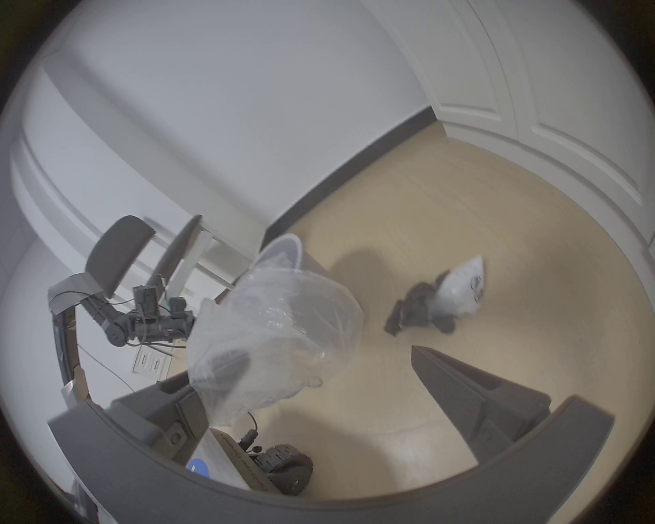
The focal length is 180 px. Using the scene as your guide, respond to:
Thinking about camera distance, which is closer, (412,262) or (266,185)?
(412,262)

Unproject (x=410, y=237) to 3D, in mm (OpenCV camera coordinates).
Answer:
(228, -69, 452)

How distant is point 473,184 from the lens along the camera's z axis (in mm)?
387

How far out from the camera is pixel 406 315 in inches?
9.44

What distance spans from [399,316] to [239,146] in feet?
3.157

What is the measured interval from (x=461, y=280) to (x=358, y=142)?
0.810 metres

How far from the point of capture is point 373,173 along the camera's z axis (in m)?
0.771

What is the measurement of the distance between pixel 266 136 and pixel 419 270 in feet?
2.794

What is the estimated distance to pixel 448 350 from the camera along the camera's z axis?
0.854ft

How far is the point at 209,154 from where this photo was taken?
704 mm

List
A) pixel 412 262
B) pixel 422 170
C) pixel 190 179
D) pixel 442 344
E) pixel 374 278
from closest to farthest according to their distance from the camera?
pixel 442 344, pixel 412 262, pixel 374 278, pixel 422 170, pixel 190 179

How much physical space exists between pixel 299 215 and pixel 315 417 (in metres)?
0.952

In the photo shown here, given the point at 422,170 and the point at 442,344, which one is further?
the point at 422,170

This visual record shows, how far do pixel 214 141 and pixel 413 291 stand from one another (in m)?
1.028

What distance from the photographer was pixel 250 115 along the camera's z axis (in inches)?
24.19

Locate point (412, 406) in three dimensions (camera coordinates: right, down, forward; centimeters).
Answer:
(15.2, 25.6, 24.2)

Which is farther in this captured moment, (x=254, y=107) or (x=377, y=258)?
(x=254, y=107)

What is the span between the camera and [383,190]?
0.649 m

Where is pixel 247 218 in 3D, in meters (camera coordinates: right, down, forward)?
(-0.470, -0.260, 0.959)

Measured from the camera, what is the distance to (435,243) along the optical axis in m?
0.393

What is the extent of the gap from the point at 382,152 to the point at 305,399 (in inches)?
41.75

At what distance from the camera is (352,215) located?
0.689 meters

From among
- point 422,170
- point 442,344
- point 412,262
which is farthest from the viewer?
point 422,170
